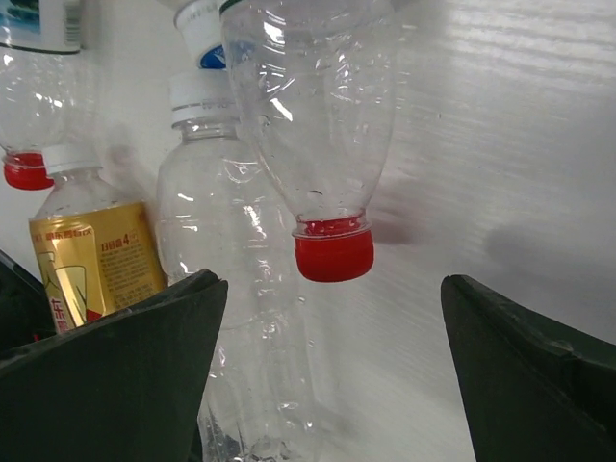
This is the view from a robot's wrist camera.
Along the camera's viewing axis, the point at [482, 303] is 108 mm out.
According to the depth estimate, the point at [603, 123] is 132 mm from the camera.
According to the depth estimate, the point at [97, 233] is 260 mm from the camera.
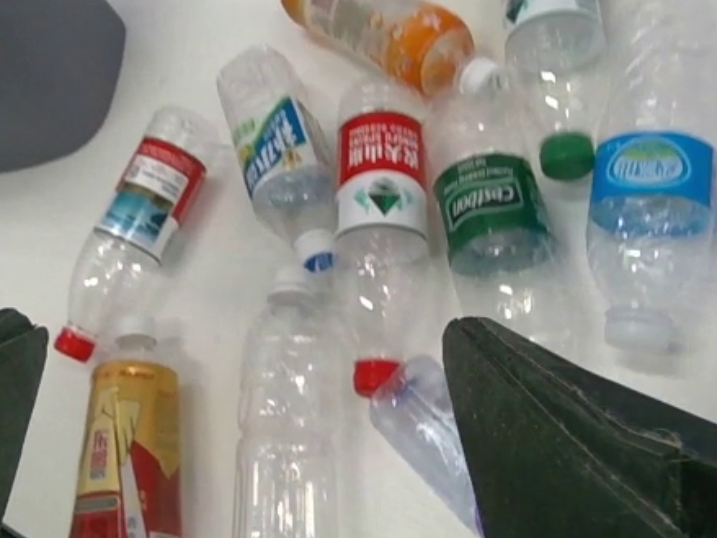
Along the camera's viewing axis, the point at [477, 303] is 435 mm out.
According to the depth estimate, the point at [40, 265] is 651 mm from the camera.
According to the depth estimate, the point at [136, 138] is 673 mm from the camera.
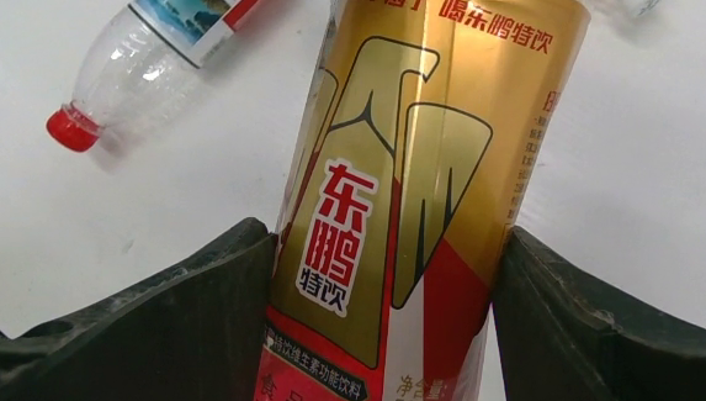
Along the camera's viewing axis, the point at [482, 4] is 103 mm out.
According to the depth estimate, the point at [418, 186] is 110 mm from the camera.
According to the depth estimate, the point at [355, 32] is 114 mm from the camera.
